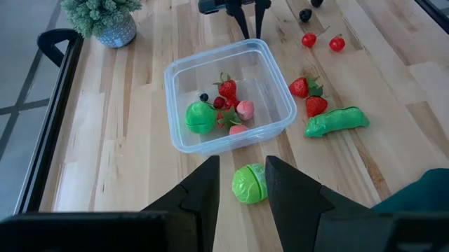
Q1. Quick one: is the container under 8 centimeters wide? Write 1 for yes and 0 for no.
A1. 0

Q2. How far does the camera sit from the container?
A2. 40.4 centimeters.

